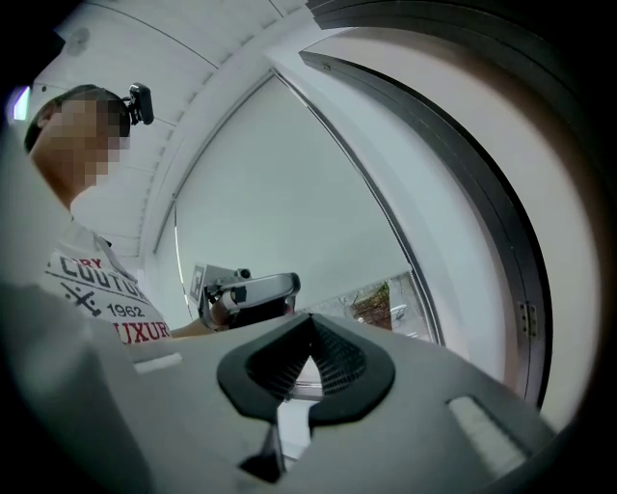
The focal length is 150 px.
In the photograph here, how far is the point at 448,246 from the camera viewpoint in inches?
8.31

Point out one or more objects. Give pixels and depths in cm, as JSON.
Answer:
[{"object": "blind", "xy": [289, 193], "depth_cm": 59.3}]

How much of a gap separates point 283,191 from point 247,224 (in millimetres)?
260

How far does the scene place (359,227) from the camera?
469 mm

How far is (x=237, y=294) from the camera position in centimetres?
16.4

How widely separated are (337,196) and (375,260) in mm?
258

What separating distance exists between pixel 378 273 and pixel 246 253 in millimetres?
601

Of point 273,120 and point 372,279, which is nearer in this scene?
point 372,279

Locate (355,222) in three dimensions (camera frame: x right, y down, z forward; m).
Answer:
(0.142, -0.072, 0.474)

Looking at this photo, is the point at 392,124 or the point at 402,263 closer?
the point at 392,124

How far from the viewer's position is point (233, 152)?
0.818 metres

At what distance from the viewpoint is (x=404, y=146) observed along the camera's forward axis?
238 millimetres

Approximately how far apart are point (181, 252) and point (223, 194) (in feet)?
2.924

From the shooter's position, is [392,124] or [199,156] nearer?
[392,124]

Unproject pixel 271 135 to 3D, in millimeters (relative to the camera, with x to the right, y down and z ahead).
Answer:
(-228, -593, 673)

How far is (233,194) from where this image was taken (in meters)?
0.771

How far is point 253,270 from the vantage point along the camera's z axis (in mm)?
665

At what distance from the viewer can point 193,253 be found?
100.6 centimetres
